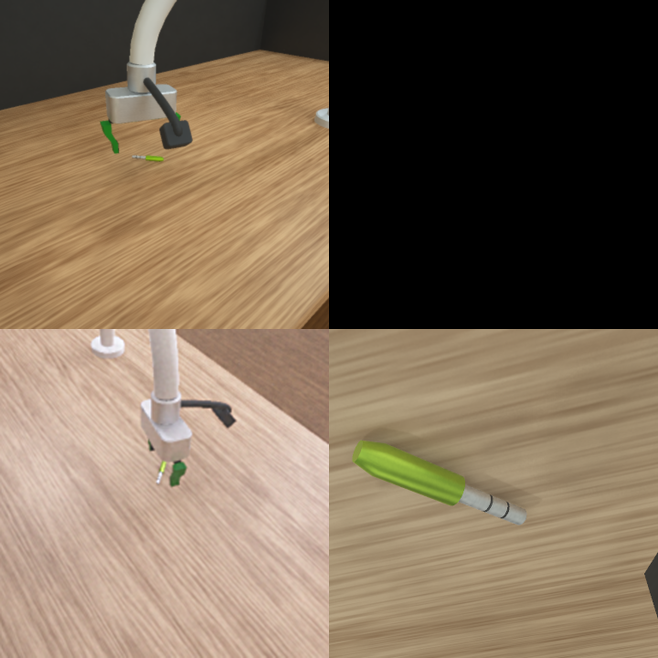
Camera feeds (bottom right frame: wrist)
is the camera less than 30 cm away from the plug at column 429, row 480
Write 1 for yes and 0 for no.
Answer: 1
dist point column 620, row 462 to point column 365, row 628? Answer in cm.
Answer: Straight line: 15.8 cm.
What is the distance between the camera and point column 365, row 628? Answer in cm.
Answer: Roughly 23.8 cm.
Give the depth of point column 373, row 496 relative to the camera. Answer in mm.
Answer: Close to 158 mm.
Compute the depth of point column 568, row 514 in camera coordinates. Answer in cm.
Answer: 18.1 cm or so.
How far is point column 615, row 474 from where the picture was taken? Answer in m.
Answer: Close to 0.166 m.
